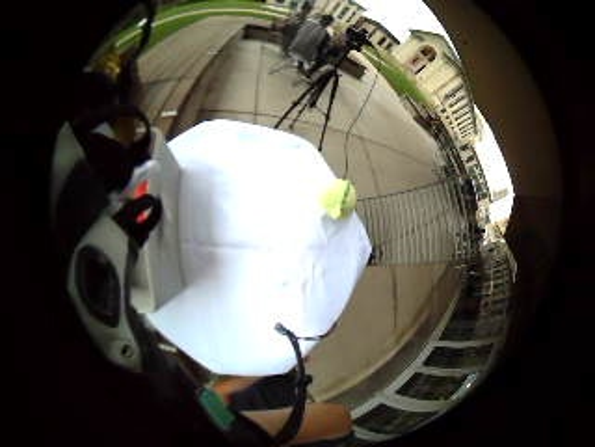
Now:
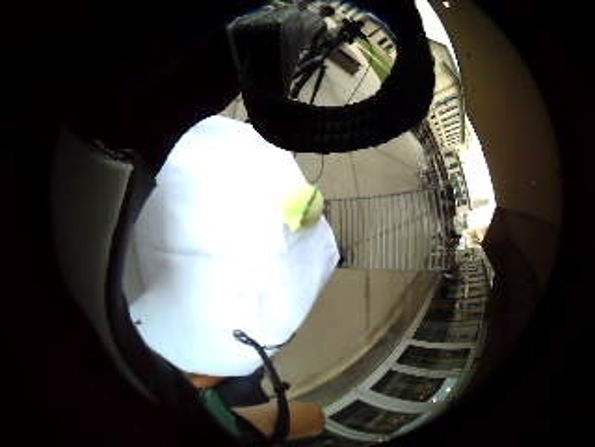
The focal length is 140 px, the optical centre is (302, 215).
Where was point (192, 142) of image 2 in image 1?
[235, 153]
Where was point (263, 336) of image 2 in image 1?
[303, 327]
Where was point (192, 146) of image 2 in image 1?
[236, 156]
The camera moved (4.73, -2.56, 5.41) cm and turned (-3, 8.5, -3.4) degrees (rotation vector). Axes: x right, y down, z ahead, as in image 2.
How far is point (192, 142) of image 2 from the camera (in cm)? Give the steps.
Same point in image 1: (235, 153)
Lens distortion: too large to triangulate
Depth by eye: about 27.9 cm
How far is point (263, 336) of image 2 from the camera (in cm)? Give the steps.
Same point in image 1: (303, 327)
Lens distortion: too large to triangulate
Depth by eye: about 30.6 cm
